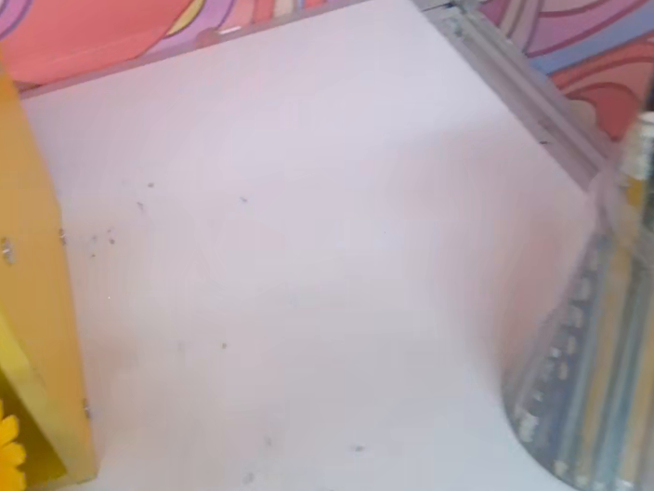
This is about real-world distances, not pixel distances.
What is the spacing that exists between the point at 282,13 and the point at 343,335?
34.9 cm

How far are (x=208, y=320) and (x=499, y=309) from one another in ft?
0.555

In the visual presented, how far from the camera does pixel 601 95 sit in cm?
54.1

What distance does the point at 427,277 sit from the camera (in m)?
0.410

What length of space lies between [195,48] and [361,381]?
0.349 m

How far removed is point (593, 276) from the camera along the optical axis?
0.263 metres

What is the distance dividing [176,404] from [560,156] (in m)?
0.314

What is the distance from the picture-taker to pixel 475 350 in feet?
1.246

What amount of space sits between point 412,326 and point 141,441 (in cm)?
16.8

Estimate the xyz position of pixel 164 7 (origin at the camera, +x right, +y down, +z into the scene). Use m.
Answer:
(-0.152, -0.205, 0.556)

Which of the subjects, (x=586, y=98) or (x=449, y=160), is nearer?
(x=449, y=160)

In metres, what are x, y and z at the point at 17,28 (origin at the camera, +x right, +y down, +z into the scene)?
(-0.276, -0.182, 0.508)

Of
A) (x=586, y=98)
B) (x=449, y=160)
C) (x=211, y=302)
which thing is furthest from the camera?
(x=586, y=98)

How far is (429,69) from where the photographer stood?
0.534 meters

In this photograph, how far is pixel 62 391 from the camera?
27.7 cm

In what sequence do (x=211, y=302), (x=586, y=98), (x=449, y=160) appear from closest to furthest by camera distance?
(x=211, y=302), (x=449, y=160), (x=586, y=98)

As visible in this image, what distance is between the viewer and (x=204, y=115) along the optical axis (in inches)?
19.56

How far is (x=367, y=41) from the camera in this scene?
1.833ft

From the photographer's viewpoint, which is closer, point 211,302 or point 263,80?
point 211,302

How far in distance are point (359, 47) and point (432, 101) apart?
86 millimetres

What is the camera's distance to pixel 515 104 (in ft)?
1.716

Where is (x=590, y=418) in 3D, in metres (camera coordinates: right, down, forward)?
(0.105, 0.068, 0.303)
